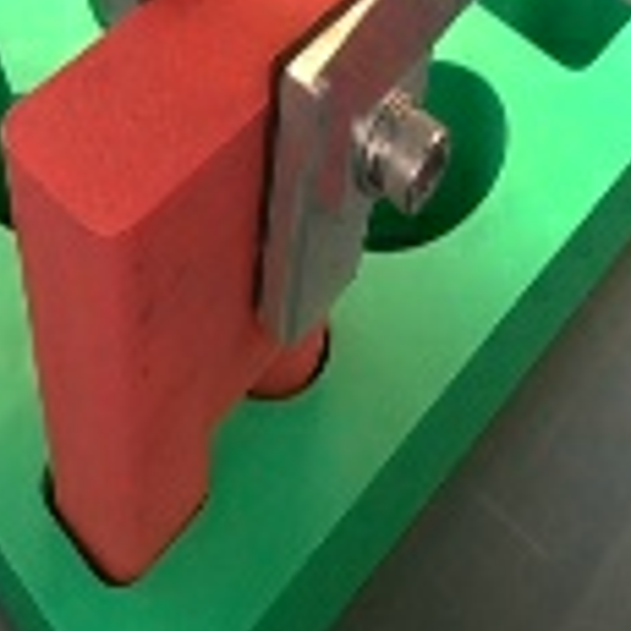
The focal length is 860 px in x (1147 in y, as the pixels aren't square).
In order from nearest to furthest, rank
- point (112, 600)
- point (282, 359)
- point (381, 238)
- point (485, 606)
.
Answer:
point (112, 600)
point (282, 359)
point (485, 606)
point (381, 238)

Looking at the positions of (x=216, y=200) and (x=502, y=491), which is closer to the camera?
(x=216, y=200)

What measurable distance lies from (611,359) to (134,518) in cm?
15.3

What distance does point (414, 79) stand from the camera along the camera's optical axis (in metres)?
0.12

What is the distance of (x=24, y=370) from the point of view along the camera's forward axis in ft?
0.55

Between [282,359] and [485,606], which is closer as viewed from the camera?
[282,359]

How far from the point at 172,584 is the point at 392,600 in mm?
72

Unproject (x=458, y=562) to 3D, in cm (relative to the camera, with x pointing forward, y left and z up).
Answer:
(21.3, -3.4, -4.5)

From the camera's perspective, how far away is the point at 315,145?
118 mm

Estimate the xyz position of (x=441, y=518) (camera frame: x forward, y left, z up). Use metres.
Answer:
(0.219, -0.031, -0.038)

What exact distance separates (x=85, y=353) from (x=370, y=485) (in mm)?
66

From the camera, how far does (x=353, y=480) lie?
0.17 m

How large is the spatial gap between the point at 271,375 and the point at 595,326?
11.9 centimetres

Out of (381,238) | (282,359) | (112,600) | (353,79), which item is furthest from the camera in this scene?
(381,238)

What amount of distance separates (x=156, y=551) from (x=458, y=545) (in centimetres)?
9.0

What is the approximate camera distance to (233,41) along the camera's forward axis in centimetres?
12.6

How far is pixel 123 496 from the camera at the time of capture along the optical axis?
0.14 meters

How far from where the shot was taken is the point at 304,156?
12.0cm

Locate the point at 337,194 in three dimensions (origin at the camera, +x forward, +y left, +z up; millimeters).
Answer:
(125, -3, 13)

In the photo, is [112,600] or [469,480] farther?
[469,480]

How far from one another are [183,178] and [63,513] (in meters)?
0.07

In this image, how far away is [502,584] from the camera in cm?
21.2

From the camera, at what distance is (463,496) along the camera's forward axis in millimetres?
222
